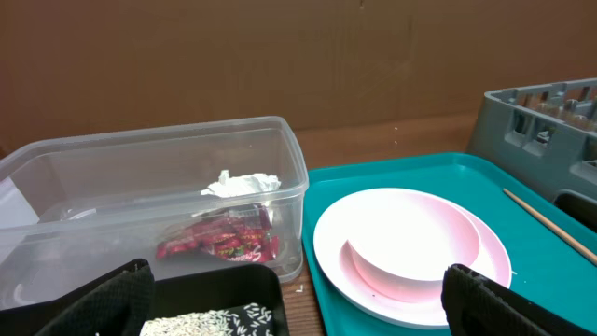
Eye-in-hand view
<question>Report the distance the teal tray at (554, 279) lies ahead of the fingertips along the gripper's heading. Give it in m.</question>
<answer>0.141m</answer>
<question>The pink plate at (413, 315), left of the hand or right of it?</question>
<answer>right</answer>
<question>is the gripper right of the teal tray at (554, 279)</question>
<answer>nope</answer>
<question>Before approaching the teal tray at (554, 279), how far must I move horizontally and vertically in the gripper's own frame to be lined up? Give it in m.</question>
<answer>right 0.244m, down 0.149m</answer>
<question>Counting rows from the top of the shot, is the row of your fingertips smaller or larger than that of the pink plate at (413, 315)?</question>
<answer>smaller</answer>
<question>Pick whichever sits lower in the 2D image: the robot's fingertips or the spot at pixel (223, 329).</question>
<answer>the spot at pixel (223, 329)</answer>
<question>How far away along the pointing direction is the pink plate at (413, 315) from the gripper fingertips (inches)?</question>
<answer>3.9in</answer>
